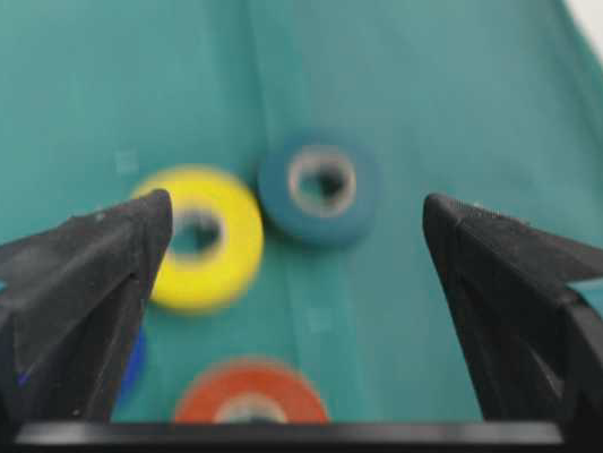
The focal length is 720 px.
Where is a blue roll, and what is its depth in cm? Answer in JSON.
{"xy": [333, 218], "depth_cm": 39.5}
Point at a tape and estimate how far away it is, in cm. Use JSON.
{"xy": [248, 390], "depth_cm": 35.0}
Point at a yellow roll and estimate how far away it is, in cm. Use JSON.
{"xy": [203, 282], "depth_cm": 37.3}
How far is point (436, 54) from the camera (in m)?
0.486
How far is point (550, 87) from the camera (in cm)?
48.1
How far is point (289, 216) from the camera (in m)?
0.394
